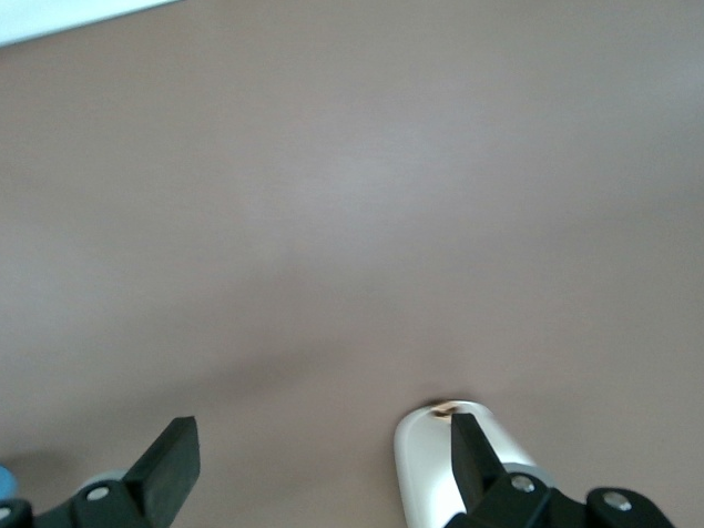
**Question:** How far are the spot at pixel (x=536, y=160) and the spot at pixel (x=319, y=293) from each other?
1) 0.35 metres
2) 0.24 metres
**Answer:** 1) 0.35 metres

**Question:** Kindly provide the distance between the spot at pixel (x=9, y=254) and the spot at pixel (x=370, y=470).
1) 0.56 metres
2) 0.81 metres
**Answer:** 1) 0.56 metres

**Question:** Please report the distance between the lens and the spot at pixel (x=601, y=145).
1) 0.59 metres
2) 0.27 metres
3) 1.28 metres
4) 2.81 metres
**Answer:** 1) 0.59 metres

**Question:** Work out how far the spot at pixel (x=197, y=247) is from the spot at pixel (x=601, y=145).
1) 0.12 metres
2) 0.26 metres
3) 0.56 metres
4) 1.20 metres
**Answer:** 3) 0.56 metres

